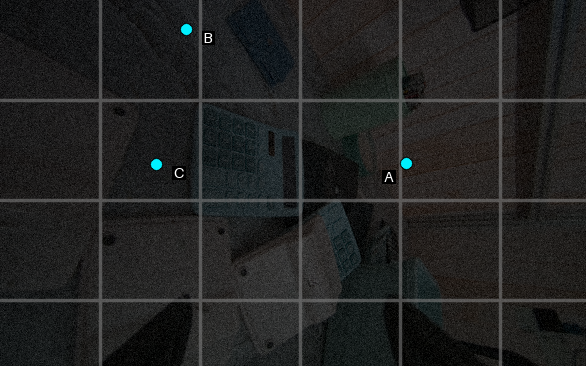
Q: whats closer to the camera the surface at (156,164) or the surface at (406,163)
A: The surface at (156,164).
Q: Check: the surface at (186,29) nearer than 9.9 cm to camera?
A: No.
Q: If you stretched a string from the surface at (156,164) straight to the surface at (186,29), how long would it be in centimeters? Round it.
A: Roughly 16 cm.
